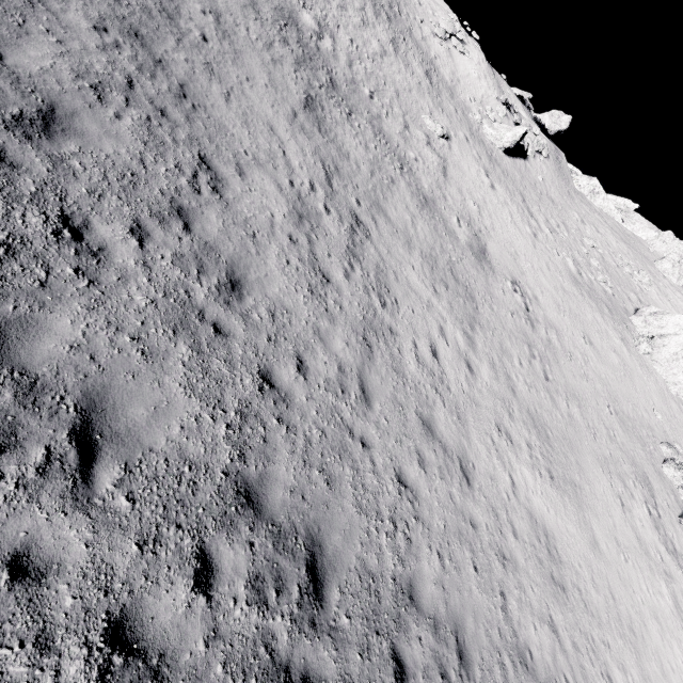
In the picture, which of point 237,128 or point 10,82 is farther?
point 237,128

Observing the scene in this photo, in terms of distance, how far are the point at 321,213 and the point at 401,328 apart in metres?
4.62

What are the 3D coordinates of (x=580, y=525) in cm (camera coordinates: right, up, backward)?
(854, -660, -1223)

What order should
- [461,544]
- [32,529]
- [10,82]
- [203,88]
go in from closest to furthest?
[32,529]
[10,82]
[461,544]
[203,88]

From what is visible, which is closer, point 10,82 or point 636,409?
point 10,82

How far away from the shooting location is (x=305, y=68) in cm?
1526

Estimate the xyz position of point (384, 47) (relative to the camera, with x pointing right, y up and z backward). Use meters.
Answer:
(2.85, 19.40, -22.53)

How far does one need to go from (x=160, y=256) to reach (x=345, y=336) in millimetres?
4721

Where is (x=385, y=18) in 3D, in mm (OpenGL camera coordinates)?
(3167, 23086, -24422)

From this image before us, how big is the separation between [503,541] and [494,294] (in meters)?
11.2

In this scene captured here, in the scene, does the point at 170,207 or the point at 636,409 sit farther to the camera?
the point at 636,409

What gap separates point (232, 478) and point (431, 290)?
35.4 feet

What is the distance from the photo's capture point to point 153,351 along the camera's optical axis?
18.2 ft

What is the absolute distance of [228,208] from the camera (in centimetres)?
840

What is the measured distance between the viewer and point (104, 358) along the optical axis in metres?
5.02

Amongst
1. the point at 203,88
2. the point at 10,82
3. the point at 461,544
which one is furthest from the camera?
the point at 203,88

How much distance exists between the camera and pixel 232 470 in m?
5.59

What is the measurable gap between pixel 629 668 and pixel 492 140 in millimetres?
33191

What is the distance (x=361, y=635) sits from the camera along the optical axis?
19.2 feet

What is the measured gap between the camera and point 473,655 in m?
7.25

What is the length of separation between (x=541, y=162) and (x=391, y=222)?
97.7 ft

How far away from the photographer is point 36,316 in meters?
4.68

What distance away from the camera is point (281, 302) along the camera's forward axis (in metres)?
8.20
